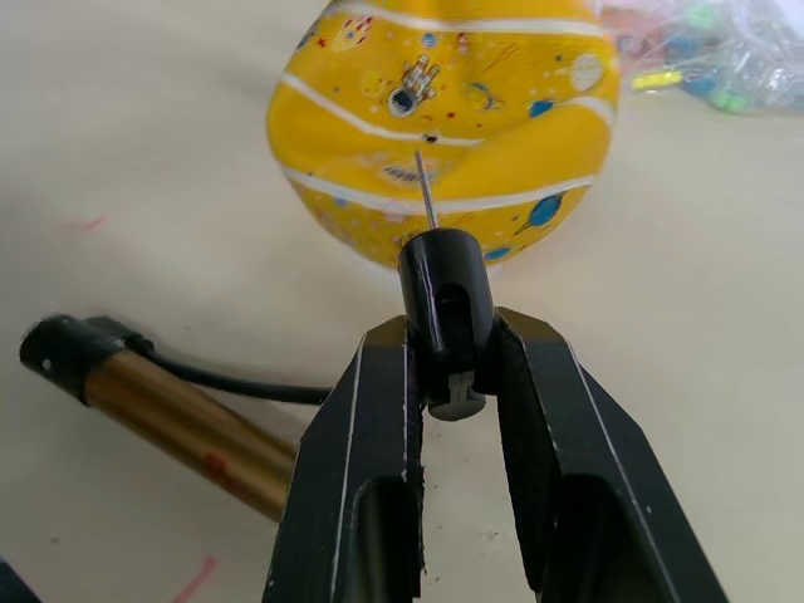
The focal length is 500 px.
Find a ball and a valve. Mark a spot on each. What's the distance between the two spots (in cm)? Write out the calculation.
Ball: pixel (441, 113), depth ≈ 25.5 cm
Valve: pixel (429, 140), depth ≈ 25.0 cm
Offset in the image plane ≈ 1.7 cm
Depth offset = 25.5 - 25.0 = 0.5 cm
Total distance = √(offset in the image plane² + depth offset²) = √(1.7² + 0.5²) = 1.8 cm
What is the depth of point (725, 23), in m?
0.455
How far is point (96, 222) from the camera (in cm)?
30.4
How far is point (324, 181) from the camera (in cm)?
22.4
